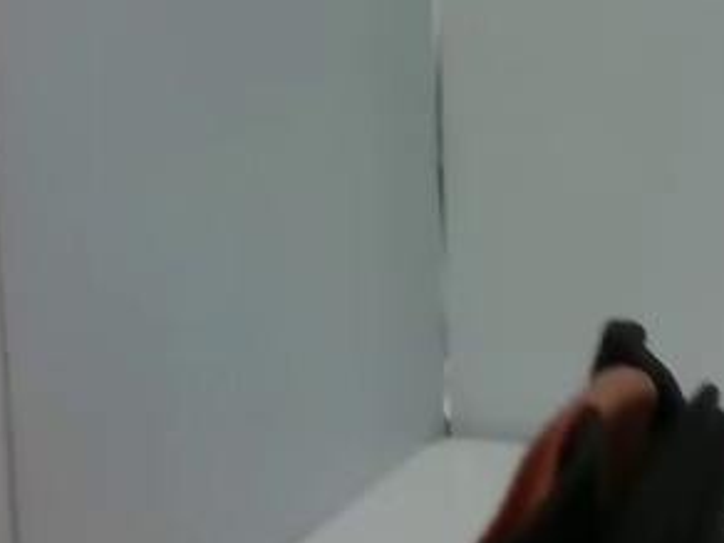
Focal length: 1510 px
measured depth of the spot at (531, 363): 93.3 cm
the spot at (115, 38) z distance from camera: 63.2 cm
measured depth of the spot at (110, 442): 65.2 cm
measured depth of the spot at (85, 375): 63.3 cm
